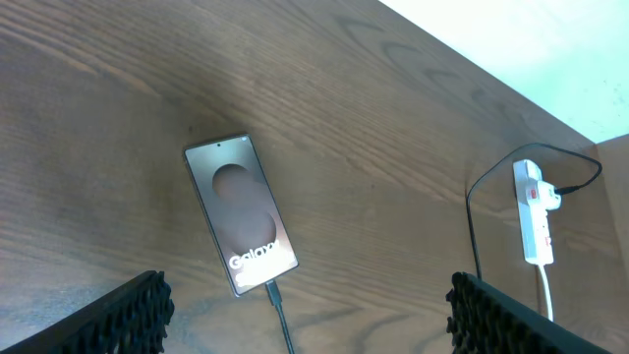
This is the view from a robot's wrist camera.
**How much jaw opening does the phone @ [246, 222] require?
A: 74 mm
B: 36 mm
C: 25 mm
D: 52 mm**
A: 74 mm

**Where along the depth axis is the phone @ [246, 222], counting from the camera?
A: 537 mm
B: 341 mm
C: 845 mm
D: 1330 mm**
B: 341 mm

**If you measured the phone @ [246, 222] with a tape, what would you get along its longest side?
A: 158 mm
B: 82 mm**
A: 158 mm

